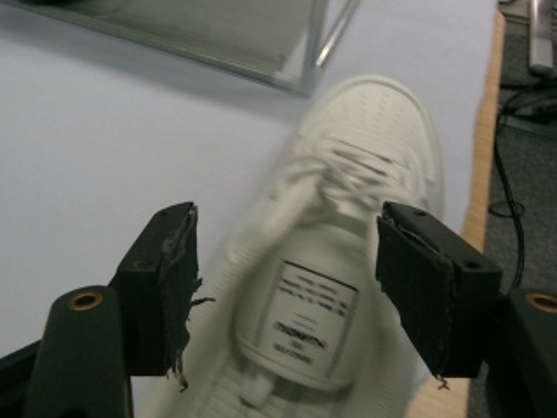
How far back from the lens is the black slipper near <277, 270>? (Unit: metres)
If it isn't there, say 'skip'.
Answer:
skip
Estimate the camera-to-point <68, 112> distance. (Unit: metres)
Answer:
0.290 meters
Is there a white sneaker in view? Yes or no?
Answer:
yes
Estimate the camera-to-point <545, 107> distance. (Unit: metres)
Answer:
1.223 meters
